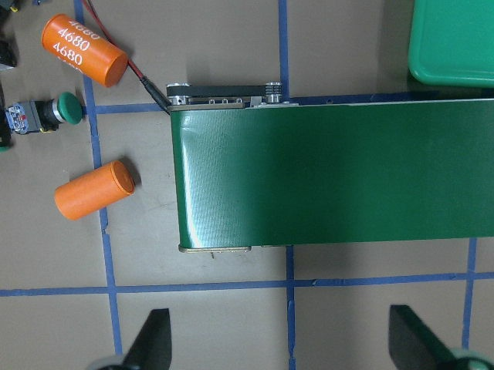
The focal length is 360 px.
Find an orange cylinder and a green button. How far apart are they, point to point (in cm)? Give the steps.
Orange cylinder: pixel (67, 38), depth ~ 38.8 cm
Green button: pixel (69, 107), depth ~ 41.9 cm
Offset in the image plane ~ 6.9 cm
Depth offset = 41.9 - 38.8 = 3.1 cm
Straight-line distance = sqrt(offset in the image plane**2 + depth offset**2) = sqrt(6.9**2 + 3.1**2) = 7.6 cm
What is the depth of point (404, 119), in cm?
37.2
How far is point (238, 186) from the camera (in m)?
0.38
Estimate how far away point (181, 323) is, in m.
0.49
